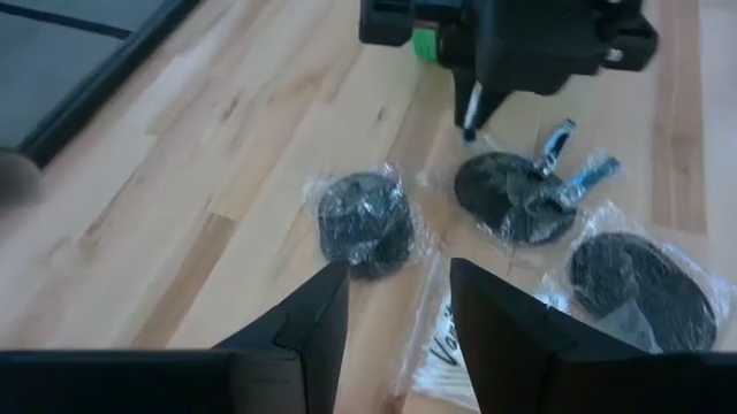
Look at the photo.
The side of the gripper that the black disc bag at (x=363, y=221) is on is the left.
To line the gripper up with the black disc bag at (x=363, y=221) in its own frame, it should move 1.7 cm left and 5.4 cm down.
